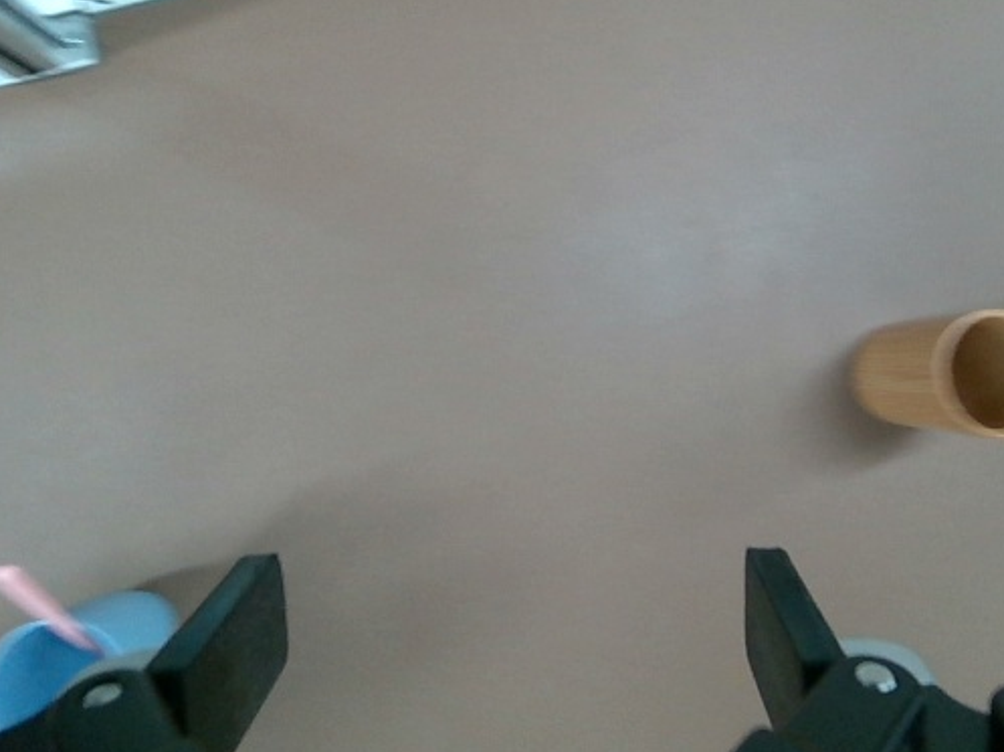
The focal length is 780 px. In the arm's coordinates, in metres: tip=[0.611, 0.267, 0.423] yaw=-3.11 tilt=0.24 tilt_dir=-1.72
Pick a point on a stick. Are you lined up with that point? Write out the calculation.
Stick: at (39, 603)
Going straight down, the gripper lands at: (525, 427)
Offset right in the picture ≈ -0.287 m
Offset up in the picture ≈ -0.091 m
Picture right, in the arm's axes = (cos(yaw), sin(yaw)) = (cos(-3.11), sin(-3.11)) = (-1.000, -0.032)
Picture up, in the arm's axes = (-sin(yaw), cos(yaw)) = (0.032, -1.000)
Move = offset right * picture right + offset up * picture up = -0.287 * (-1.000, -0.032) + (-0.091) * (0.032, -1.000) = (0.284, 0.100) m
New position = tip + move = (0.611, 0.267) + (0.284, 0.100) = (0.895, 0.367) m
Length of the move = sqrt(0.284^2 + 0.100^2) = 0.301 m
Lined up (within 0.02 m)? 0.301 >= 0.02, so no
